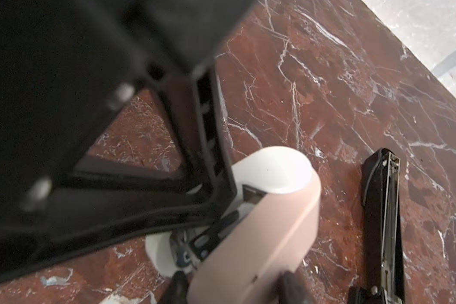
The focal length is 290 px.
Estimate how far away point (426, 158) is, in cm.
37.7
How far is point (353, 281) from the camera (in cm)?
24.3
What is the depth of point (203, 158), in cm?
8.2
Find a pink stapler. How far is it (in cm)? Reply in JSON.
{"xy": [257, 251], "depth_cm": 8.6}
